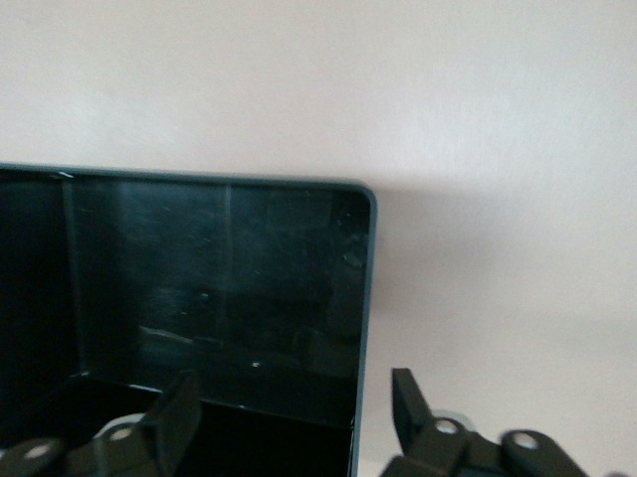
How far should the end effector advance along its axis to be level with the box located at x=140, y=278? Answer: about 0.222 m
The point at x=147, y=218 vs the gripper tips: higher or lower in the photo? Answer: higher
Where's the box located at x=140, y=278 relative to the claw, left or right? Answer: left
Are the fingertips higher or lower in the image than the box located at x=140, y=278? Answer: lower
